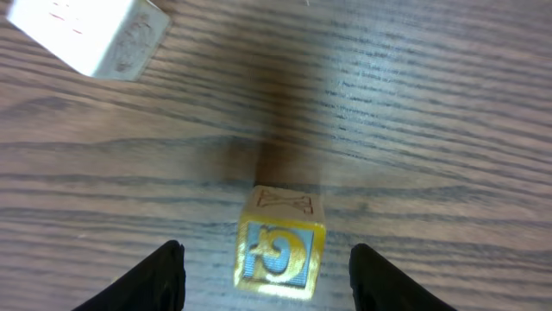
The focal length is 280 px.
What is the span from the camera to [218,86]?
11.6cm

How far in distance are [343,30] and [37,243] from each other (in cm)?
17.3

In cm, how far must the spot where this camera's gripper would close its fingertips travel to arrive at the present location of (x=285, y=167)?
4.0

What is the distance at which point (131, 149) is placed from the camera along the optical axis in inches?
4.89

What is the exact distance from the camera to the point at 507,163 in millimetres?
114

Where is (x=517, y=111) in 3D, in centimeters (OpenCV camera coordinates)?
(9.7, -1.7, 11.0)

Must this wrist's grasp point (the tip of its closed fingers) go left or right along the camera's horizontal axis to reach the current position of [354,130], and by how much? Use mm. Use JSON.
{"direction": "right", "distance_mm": 34}

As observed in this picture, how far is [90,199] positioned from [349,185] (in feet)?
0.39

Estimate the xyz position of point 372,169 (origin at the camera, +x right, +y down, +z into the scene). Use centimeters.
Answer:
(4.2, 0.7, 11.8)

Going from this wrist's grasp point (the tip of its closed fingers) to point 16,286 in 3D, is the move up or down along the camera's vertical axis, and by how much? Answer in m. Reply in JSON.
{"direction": "down", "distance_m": 0.033}

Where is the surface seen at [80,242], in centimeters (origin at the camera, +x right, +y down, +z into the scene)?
(-9.4, 4.3, 13.5)

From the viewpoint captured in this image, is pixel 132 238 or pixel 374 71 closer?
pixel 374 71

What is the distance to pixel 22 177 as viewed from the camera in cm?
13.1

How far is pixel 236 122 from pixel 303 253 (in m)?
0.06

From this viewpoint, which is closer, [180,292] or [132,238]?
[180,292]

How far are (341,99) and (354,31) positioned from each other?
0.087 feet

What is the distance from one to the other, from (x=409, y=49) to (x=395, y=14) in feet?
0.05

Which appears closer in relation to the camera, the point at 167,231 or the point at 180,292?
the point at 180,292

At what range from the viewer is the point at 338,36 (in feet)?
0.36

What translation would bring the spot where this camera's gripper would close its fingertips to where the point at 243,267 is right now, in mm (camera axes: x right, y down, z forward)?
(-10, 4, 2)

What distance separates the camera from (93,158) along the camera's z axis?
0.13m

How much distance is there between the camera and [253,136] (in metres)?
0.12

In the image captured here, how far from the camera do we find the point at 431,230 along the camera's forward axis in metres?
0.12

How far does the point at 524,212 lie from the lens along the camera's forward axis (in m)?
0.12

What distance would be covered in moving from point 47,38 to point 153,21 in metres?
0.03
